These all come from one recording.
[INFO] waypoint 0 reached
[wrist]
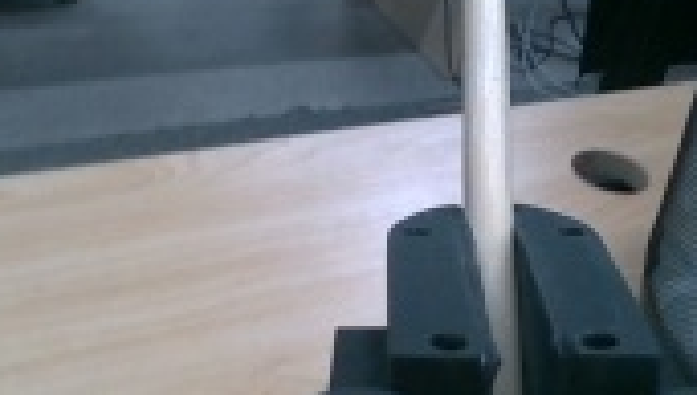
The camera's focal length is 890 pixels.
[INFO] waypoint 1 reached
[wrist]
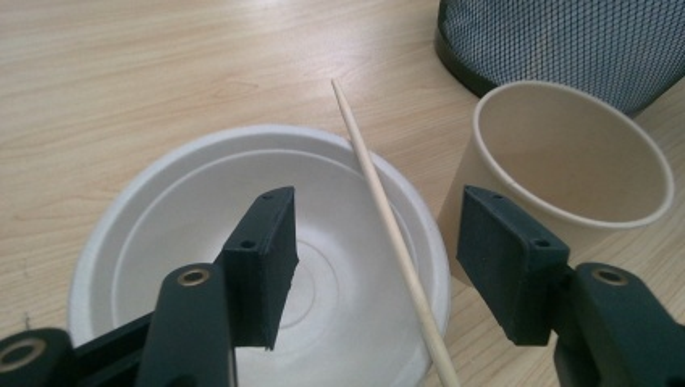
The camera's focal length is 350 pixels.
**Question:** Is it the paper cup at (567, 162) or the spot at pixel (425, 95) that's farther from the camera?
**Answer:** Checking the paper cup at (567, 162) against the spot at pixel (425, 95), the farther from the camera turns out to be the spot at pixel (425, 95).

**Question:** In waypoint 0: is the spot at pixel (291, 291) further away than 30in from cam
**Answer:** Nope.

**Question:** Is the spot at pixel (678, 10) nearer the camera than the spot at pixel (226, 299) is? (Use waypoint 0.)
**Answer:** Nope.

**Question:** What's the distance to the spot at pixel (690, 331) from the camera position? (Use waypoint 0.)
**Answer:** The spot at pixel (690, 331) sits 15.4in from the camera.

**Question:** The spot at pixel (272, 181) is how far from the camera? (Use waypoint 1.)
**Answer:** The depth of the spot at pixel (272, 181) is 7.0in.

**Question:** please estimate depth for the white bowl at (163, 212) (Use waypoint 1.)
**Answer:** From where the picture was taken, the white bowl at (163, 212) is about 6.0in away.

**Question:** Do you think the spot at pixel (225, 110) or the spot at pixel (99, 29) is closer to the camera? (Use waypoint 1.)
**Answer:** Of the spot at pixel (225, 110) and the spot at pixel (99, 29), nearest the camera position is the spot at pixel (225, 110).

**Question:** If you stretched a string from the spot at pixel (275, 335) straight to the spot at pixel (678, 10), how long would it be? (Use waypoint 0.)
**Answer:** The distance separating the spot at pixel (275, 335) and the spot at pixel (678, 10) is roughly 53.4in.

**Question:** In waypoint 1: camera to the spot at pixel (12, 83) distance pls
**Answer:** Measured from the camera, the spot at pixel (12, 83) is 9.2in away.

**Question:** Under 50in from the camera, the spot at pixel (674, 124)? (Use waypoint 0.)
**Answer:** Yep.

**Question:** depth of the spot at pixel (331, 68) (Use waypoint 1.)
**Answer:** The picture puts the spot at pixel (331, 68) at a depth of 11.2in.

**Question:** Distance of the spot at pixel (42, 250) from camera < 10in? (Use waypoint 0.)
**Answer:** Nope.

